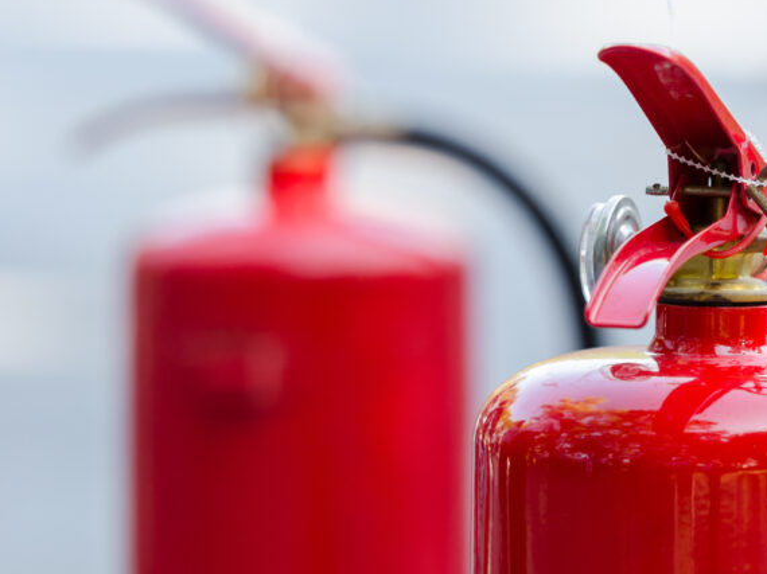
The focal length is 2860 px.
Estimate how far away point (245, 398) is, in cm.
127.4
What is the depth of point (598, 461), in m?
0.810
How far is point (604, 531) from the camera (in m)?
0.809
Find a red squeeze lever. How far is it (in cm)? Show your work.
Position in the image: (681, 140)
Edges: (642, 324), (695, 67)
Apparent size = √((695 − 642)² + (324 − 67)²) = 262 px
Actual size ≈ 7.7 cm
Depth = focal length × actual size / apparent size = 2860 × 7.7 / 262 = 84.1 cm
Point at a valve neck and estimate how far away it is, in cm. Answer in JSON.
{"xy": [716, 330], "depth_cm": 85.5}
